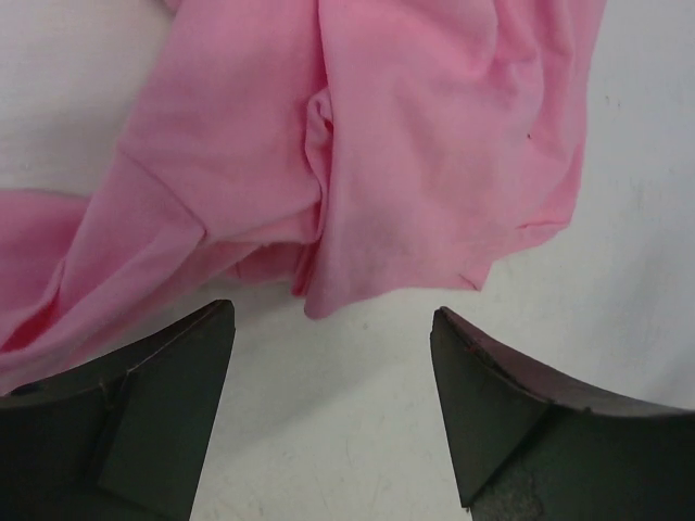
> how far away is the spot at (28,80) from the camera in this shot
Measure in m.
About 0.13 m
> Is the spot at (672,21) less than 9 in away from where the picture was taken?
No
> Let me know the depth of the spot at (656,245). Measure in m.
About 0.37 m
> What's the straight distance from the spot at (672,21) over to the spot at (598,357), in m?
About 0.27 m
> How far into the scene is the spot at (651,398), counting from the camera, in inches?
About 16 in
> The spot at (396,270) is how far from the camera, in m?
About 0.19 m
